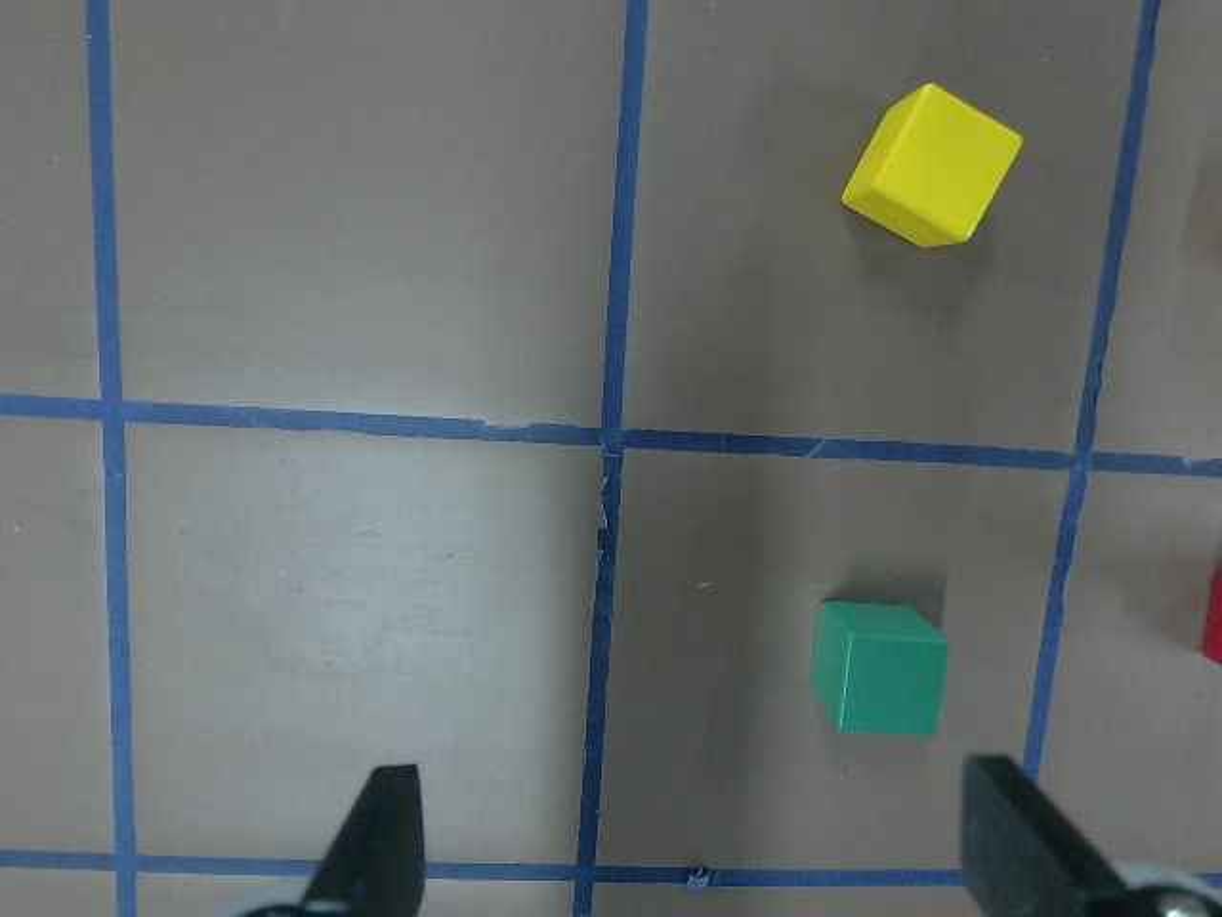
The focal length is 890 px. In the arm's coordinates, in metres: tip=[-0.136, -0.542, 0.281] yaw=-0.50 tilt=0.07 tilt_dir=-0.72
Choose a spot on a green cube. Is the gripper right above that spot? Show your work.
Green cube: at (881, 658)
Spot straight below the gripper: (606, 504)
Gap right in the picture ≈ 0.125 m
Gap up in the picture ≈ -0.068 m
Picture right, in the arm's axes = (cos(yaw), sin(yaw)) = (cos(-0.50), sin(-0.50)) = (0.878, -0.479)
Picture up, in the arm's axes = (-sin(yaw), cos(yaw)) = (0.479, 0.878)
Move = gap right × picture right + gap up × picture up = 0.125 × (0.878, -0.479) + (-0.068) × (0.479, 0.878) = (0.077, -0.120) m
New position = tip + move = (-0.136, -0.542) + (0.077, -0.120) = (-0.059, -0.662) m
Length of the move = √(0.077² + (-0.120)²) = 0.143 m
Lined up (within 0.02 m)? 0.143 ≥ 0.02, so no
